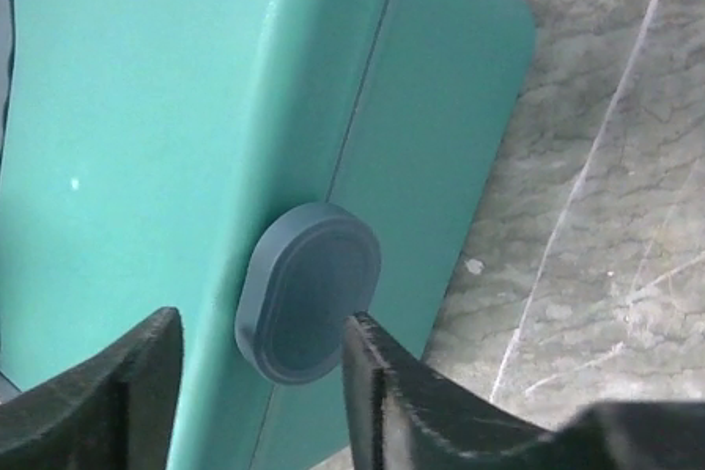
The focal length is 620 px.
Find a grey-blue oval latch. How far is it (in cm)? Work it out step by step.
Position in the image: (307, 293)
Endpoints: (263, 374), (345, 210)
Apparent size = √((345 − 263)² + (374 − 210)²) = 183 px
Physical size ≈ 4.6 cm
Distance from the camera = focal length × physical size / apparent size = 620 × 4.6 / 183 = 15.6 cm
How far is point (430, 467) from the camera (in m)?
0.063
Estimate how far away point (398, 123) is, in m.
0.183
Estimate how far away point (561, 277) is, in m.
0.253
